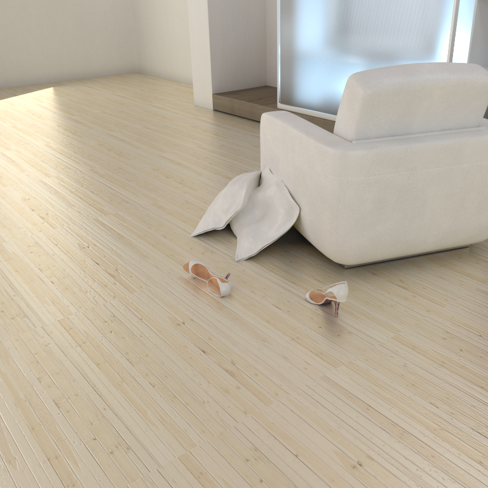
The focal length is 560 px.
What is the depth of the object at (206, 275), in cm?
243.5
